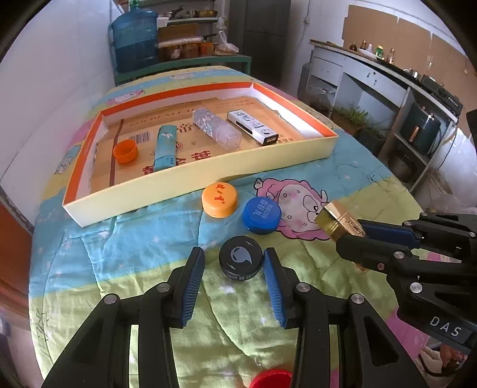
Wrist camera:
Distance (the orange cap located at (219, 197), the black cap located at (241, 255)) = 51mm
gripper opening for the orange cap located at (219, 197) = 29mm
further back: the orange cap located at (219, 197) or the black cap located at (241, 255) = The orange cap
